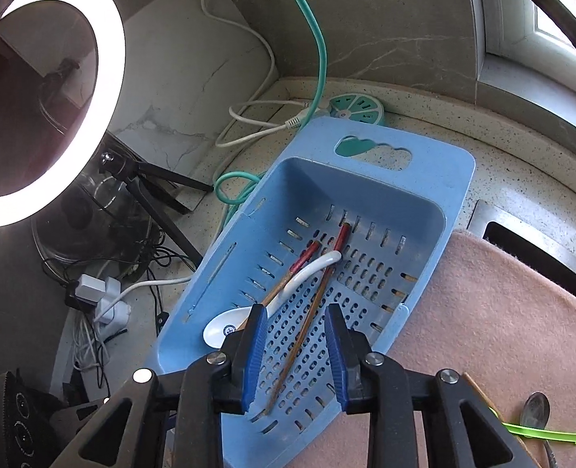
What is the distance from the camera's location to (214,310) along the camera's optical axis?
0.259m

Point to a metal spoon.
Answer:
(536, 409)

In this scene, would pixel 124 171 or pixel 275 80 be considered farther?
pixel 275 80

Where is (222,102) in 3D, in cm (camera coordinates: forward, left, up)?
(37.7, 11.3, 22.7)

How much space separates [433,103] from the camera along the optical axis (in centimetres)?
25.6

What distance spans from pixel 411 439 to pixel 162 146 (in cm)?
42.3

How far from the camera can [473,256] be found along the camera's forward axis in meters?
0.169

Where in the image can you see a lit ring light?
[104, 100]

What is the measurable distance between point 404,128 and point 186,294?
0.348m

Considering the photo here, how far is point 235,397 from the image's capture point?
0.063 meters

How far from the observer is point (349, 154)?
0.712ft

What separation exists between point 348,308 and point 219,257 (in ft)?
0.443

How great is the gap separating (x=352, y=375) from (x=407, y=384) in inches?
0.72

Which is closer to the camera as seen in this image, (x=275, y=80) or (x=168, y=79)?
(x=168, y=79)

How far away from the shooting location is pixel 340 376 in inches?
2.79

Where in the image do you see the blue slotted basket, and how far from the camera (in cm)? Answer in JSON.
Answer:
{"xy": [435, 176], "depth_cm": 16.6}

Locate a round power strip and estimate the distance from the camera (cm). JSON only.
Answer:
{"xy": [359, 108], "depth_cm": 32.0}

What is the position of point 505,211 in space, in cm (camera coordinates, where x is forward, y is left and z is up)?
(19.8, -24.1, 2.9)

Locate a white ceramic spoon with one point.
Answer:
(294, 285)

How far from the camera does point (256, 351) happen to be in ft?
0.288

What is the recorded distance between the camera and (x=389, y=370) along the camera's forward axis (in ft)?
0.215

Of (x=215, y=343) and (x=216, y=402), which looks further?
(x=215, y=343)
